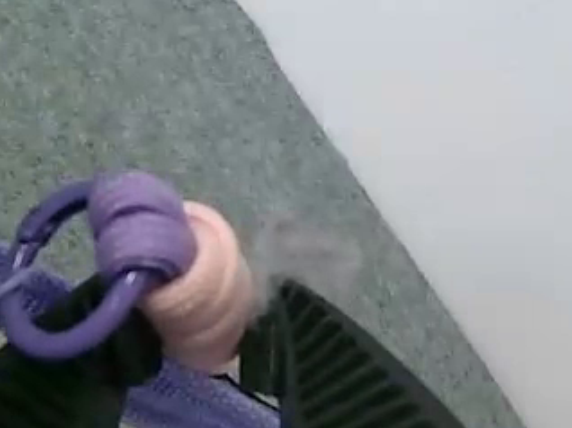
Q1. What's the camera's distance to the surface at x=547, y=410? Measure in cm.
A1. Approximately 50.2 cm.

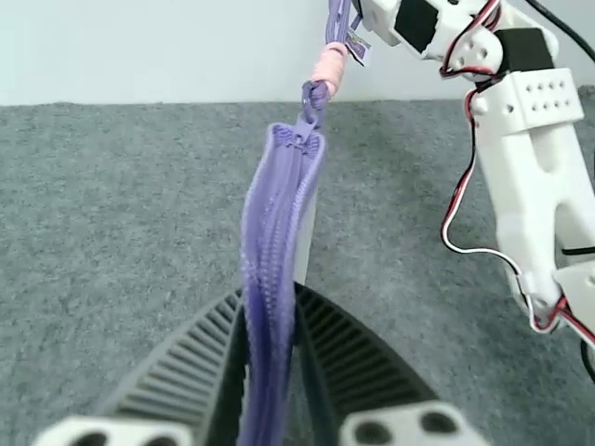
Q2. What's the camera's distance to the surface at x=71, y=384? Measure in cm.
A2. Approximately 29.1 cm.

